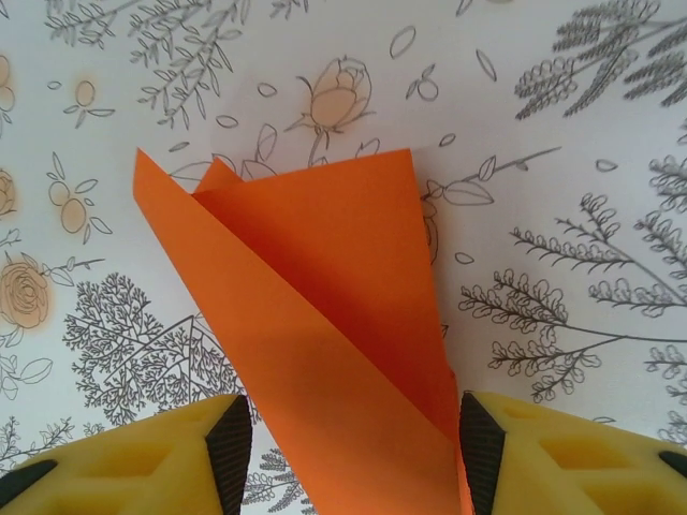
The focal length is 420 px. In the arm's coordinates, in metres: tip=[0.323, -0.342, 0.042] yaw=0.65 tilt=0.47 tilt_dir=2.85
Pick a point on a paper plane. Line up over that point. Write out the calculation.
Paper plane: at (323, 291)
Going straight down, the gripper lands at: (362, 400)
Error right in the picture ~ -0.014 m
Error up in the picture ~ 0.024 m
Picture right, in the arm's axes = (cos(yaw), sin(yaw)) = (cos(0.65), sin(0.65)) = (0.796, 0.605)
Picture up, in the arm's axes = (-sin(yaw), cos(yaw)) = (-0.605, 0.796)
Move = error right * picture right + error up * picture up = -0.014 * (0.796, 0.605) + 0.024 * (-0.605, 0.796) = (-0.026, 0.011) m
Target = tip + move = (0.323, -0.342) + (-0.026, 0.011) = (0.297, -0.331) m
Distance to move = sqrt((-0.026)**2 + 0.011**2) = 0.028 m
Already lined up (within 0.02 m)? 0.028 >= 0.02, so no
